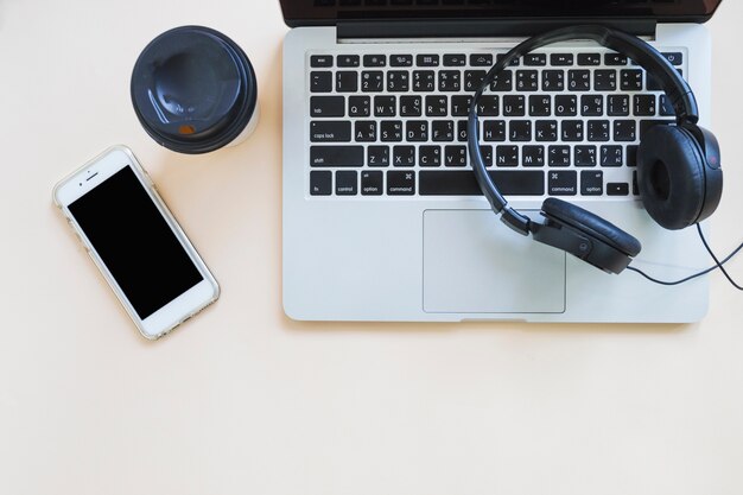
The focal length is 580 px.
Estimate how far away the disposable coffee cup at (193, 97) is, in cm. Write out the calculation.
Edge pixels: (193, 25), (193, 154)
True size across the line of sight ≈ 11.5 cm
Size in pixels = 154 − 25 = 129 px
Distance from the camera = focal length × true size / size in pixels = 580 × 11.5 / 129 = 51.7 cm
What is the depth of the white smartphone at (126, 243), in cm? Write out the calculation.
Edge pixels: (86, 164), (188, 319)
True size across the line of sight ≈ 18.8 cm
Size in pixels = √((188 − 86)² + (319 − 164)²) = 186 px
Distance from the camera = focal length × true size / size in pixels = 580 × 18.8 / 186 = 58.6 cm
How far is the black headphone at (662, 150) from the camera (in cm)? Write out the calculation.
Edge pixels: (467, 146), (719, 146)
True size across the line of sight ≈ 21.9 cm
Size in pixels = 719 − 467 = 252 px
Distance from the camera = focal length × true size / size in pixels = 580 × 21.9 / 252 = 50.4 cm
